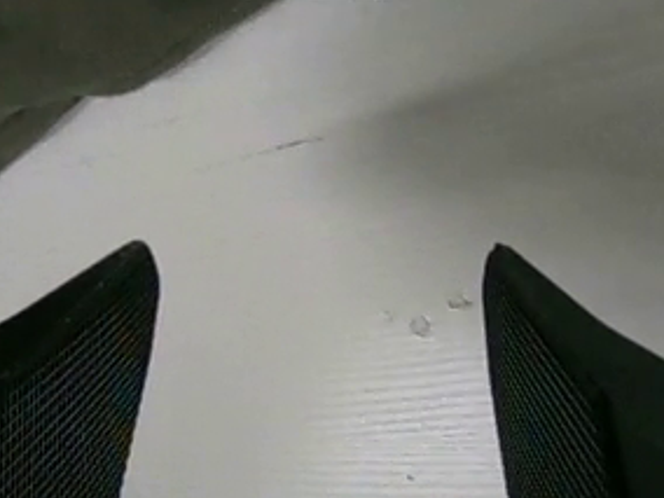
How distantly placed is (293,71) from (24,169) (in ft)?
0.31

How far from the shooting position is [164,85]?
0.644 ft

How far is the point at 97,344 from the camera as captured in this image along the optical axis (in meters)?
0.12

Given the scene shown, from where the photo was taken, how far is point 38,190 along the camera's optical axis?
242 millimetres

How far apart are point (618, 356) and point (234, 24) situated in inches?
4.25

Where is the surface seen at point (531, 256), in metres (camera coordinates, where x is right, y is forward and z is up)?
(0.041, 0.189, -0.001)

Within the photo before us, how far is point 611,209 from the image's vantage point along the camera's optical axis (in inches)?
6.78

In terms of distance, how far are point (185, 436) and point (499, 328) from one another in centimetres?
19.6

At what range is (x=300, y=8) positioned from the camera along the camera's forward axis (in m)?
0.17

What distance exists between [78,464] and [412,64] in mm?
93

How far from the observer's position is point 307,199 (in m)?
0.20

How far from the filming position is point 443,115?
17.2 centimetres

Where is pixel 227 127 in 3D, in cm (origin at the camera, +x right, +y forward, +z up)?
(-2.2, 19.7, 2.6)

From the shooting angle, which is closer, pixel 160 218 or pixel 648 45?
pixel 648 45

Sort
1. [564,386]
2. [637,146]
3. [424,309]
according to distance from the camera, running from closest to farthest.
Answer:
[564,386], [637,146], [424,309]

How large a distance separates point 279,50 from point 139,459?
199 millimetres

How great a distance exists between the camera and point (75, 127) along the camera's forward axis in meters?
0.22

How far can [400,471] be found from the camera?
0.879ft

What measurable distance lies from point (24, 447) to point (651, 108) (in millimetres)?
113

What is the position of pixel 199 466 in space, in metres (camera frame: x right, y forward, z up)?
(-0.044, 0.317, -0.072)

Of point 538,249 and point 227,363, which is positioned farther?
point 227,363

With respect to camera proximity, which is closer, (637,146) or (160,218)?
(637,146)

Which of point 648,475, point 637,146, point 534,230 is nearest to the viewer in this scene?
point 648,475
